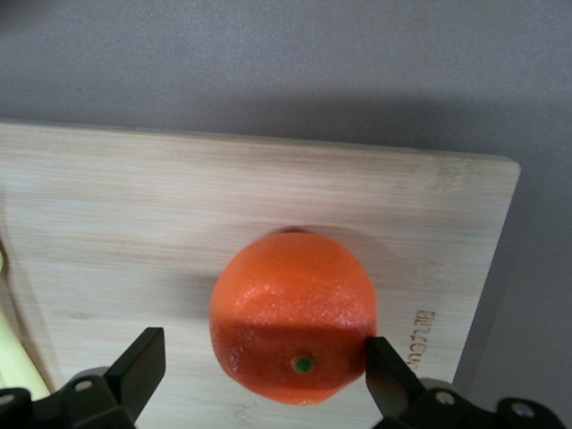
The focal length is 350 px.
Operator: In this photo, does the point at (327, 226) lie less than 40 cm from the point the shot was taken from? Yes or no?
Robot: yes
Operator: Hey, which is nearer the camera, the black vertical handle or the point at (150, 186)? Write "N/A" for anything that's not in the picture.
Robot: N/A
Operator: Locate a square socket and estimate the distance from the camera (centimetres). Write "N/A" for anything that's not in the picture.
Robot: N/A
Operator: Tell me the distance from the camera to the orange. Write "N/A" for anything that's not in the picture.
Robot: 13.1 cm
